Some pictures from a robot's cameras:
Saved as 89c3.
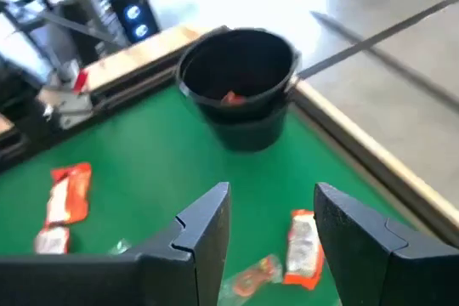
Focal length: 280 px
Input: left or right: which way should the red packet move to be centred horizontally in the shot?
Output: right
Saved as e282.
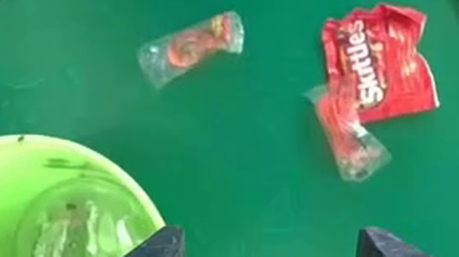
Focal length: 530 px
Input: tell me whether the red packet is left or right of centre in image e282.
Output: right
